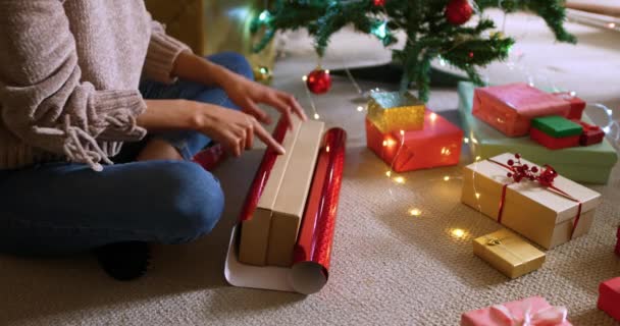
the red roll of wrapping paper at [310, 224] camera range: 2.08 m
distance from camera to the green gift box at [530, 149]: 2.46 m
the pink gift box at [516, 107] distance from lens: 2.51 m
